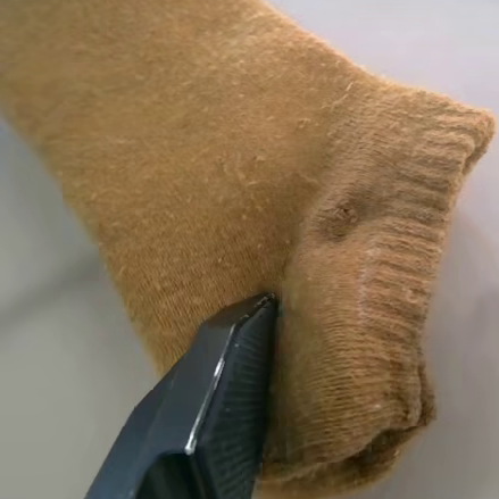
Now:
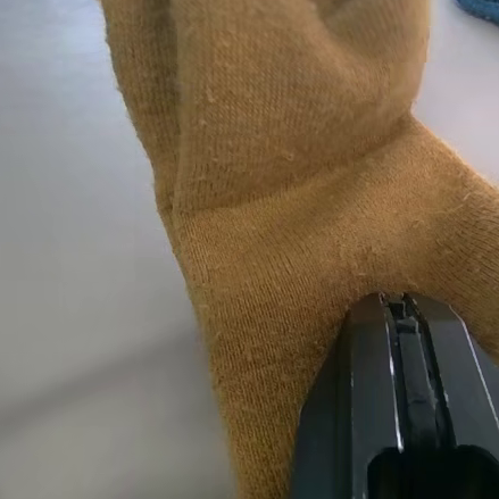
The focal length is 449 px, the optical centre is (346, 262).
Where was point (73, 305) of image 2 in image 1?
out of view
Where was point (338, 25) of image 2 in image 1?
out of view
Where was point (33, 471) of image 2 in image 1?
out of view
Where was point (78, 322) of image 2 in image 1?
out of view
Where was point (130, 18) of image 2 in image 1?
out of view
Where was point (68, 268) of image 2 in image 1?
out of view
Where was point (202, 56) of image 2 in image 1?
out of view
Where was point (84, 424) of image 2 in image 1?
out of view
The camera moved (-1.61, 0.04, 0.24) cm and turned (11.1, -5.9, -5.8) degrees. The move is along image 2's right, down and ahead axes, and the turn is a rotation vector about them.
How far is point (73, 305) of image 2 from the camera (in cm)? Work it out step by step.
Match in image 1: out of view, so can't triangulate
Depth ≈ 10.5 cm
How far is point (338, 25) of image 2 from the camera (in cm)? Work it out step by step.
Match in image 1: out of view, so can't triangulate
Depth ≈ 9.0 cm
